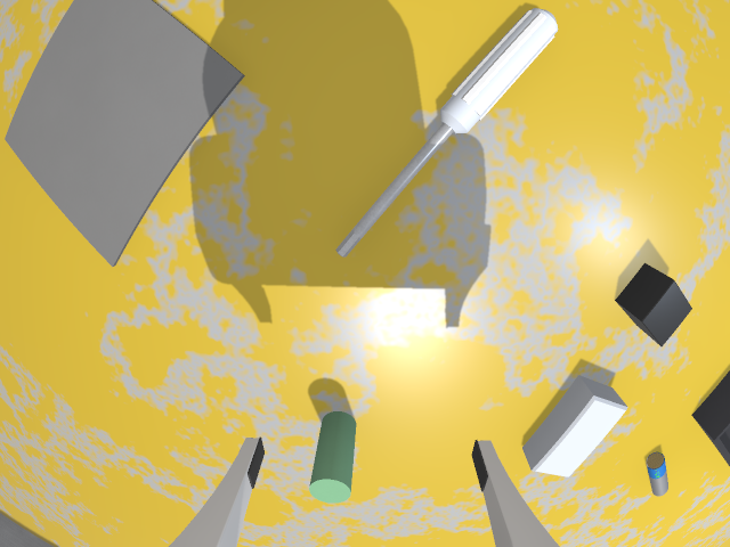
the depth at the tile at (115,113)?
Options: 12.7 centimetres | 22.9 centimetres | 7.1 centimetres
12.7 centimetres
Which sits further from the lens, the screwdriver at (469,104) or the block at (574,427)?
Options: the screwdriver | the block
the block
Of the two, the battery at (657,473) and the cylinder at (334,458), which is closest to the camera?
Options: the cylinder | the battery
the cylinder
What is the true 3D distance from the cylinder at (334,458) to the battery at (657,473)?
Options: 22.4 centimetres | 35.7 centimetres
22.4 centimetres
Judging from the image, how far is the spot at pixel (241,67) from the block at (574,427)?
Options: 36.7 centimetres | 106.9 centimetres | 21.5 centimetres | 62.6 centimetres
21.5 centimetres
